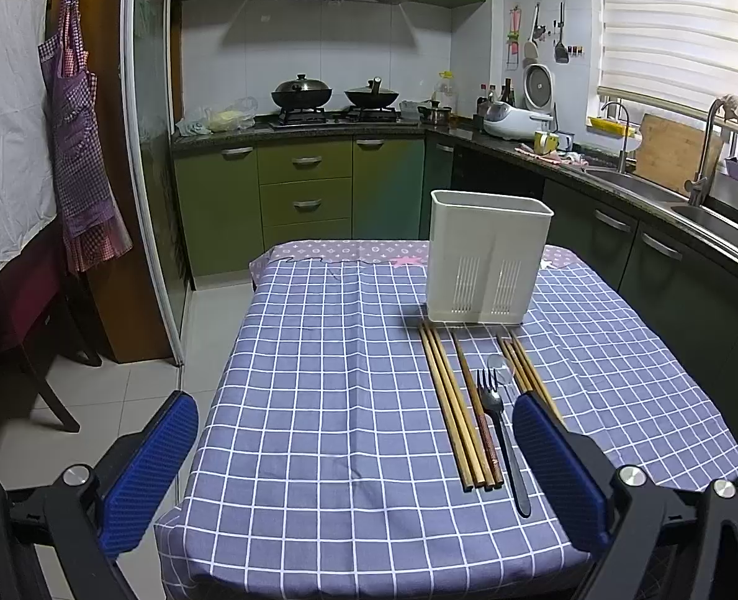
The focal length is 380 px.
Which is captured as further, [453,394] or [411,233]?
[411,233]

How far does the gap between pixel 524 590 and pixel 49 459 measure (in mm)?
1460

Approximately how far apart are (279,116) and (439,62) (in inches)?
45.13

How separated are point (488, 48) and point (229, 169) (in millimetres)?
1652

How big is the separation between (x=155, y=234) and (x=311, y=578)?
54.50 inches

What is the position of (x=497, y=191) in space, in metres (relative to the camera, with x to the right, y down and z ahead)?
(0.521, -0.433, 1.441)

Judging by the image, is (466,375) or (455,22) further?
(455,22)

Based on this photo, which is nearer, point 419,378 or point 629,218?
point 419,378

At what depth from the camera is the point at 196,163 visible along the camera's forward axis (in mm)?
1577

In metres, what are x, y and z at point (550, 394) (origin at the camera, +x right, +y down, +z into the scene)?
(0.201, 0.105, 0.380)

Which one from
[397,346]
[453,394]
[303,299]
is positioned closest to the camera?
[453,394]

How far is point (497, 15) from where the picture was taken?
170.8 centimetres

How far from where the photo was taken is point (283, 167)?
5.686ft

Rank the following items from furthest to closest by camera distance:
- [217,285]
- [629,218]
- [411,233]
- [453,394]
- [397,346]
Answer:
[411,233] > [217,285] > [629,218] > [397,346] > [453,394]

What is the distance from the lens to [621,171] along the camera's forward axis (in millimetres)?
1229

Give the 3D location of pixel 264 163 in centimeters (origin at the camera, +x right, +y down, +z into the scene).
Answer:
(-49.7, -64.8, 169.3)

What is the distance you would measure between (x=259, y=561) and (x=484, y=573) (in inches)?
6.45

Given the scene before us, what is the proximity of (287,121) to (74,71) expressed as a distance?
3.894 feet

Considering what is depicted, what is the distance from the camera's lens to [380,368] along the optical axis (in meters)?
0.42

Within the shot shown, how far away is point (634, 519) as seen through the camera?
0.05 metres

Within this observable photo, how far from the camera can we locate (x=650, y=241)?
0.80 meters

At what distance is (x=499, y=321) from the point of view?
1.608 feet

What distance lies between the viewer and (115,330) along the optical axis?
1.31 m
